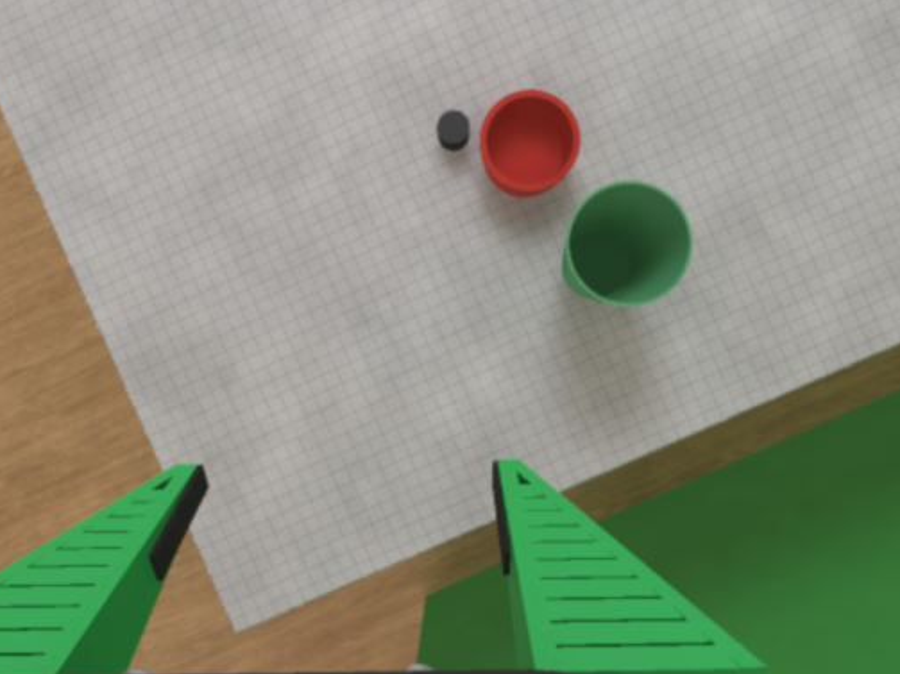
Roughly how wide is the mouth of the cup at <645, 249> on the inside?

6 centimeters

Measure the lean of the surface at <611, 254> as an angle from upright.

90°

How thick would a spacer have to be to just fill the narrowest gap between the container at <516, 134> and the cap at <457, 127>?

1 centimeter

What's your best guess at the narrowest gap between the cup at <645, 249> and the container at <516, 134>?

3 centimeters

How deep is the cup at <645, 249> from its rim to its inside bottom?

7 centimeters

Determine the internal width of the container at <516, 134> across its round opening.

5 centimeters

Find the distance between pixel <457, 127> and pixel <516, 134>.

4 centimeters

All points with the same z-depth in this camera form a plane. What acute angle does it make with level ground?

2°

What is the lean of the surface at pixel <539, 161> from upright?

90°

